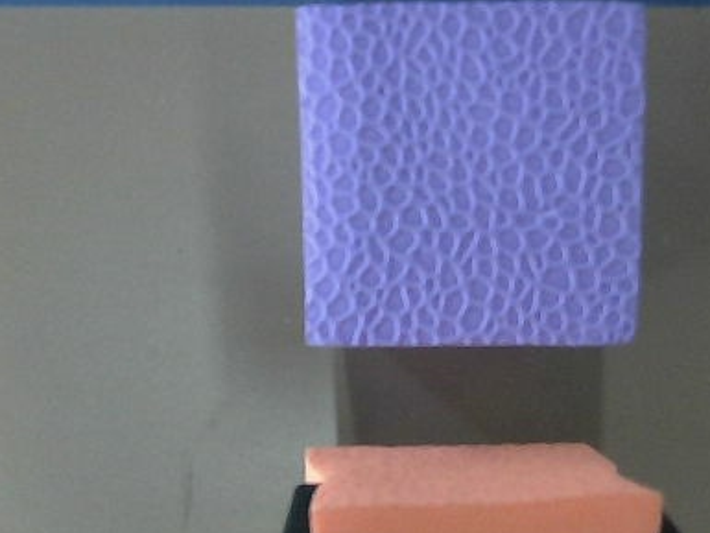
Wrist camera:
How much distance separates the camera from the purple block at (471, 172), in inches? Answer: ~5.9 in
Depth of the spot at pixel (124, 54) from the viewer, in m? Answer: ~0.213 m
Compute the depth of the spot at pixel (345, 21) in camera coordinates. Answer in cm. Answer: ~14.9 cm
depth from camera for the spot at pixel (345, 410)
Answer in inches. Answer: ~8.5 in
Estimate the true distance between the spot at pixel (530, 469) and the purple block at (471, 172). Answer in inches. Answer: ~2.3 in
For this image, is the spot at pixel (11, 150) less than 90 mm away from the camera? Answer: No
